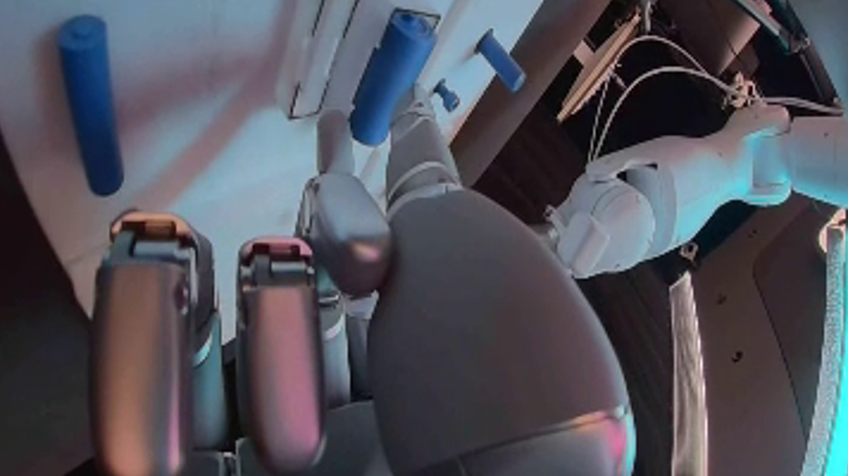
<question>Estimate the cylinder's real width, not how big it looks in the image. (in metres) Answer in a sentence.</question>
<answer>Side to side, the width of the cylinder is about 0.023 m.</answer>
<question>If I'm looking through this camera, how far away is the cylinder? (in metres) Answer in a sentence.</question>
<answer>From where the picture was taken, the cylinder is about 0.150 m away.</answer>
